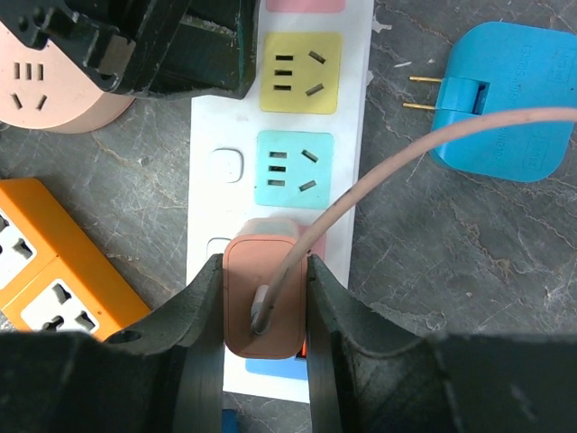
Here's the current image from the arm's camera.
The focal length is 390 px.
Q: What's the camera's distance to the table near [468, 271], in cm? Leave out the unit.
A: 20.5
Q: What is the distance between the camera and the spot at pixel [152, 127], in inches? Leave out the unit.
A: 8.3
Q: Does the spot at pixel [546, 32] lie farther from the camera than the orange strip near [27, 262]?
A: no
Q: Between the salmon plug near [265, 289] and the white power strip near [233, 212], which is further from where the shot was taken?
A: white power strip
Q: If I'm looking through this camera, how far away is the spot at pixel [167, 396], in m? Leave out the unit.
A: 0.064
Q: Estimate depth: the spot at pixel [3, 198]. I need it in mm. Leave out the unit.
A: 192
